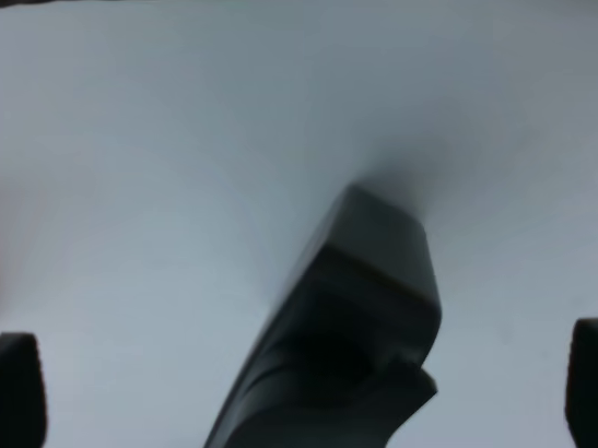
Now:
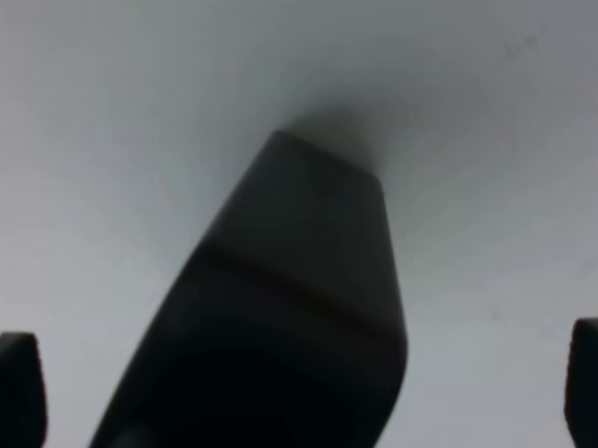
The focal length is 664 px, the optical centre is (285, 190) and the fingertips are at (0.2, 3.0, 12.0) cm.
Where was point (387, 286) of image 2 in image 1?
[428, 280]
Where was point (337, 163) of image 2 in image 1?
[392, 209]
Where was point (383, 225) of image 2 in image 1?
[426, 251]
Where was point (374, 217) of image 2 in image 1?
[420, 245]
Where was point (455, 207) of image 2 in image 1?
[479, 248]
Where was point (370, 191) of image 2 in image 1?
[417, 229]
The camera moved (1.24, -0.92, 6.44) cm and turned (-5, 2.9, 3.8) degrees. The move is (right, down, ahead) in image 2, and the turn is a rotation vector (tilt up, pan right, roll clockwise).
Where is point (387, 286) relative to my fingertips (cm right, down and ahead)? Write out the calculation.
Match in image 1: (428, 280)
Lens distortion: small
With the camera's turn undone = (428, 280) rotated by (5, -2.9, -3.8) degrees = (396, 213)
Parallax in y = 213 - 286 = -73 px
Pixels from centre = 213 - 190 = 23 px
Depth = (focal length · move down - pixels from centre · move ahead) / parallax = (664 · (-0.92) - 23 · 6.44) / (-73) = (-610.88 - 148.12) / (-73) = -759 / (-73) = 10.4 cm
Right of the camera = (x - centre x) · depth / focal length = (387 - 285) · 10.4 / 664 = 1.6 cm
Down from the camera = (y - centre y) · depth / focal length = (286 - 190) · 10.4 / 664 = 1.5 cm
From the fingertips = (right, down, depth) - fingertips = (1.6, 1.5, 10.4) - (0.2, 3.0, 12.0) = (1.4, -1.5, -1.6) cm
If I closed now, would that point be between the fingertips? no
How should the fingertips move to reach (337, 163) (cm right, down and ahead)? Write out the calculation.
Match in image 1: (392, 209)
Lens distortion: small
With the camera's turn undone = (392, 209) rotated by (5, -2.9, -3.8) degrees = (357, 145)
Parallax in x = 357 - 337 = 20 px
Pixels from centre = 357 - 285 = 72 px
Depth = (focal length · move right - pixels from centre · move ahead) / parallax = (664 · 1.24 - 72 · 6.44) / 20 = (823.36 - 463.68) / 20 = 359.68 / 20 = 18.0 cm
Right of the camera = (x - centre x) · depth / focal length = (337 - 285) · 18.0 / 664 = 1.4 cm
Down from the camera = (y - centre y) · depth / focal length = (163 - 190) · 18.0 / 664 = -0.7 cm
From the fingertips = (right, down, depth) - fingertips = (1.4, -0.7, 18.0) - (0.2, 3.0, 12.0) = (1.2, -3.7, 6.0) cm
If I closed now, would that point be between the fingertips? no
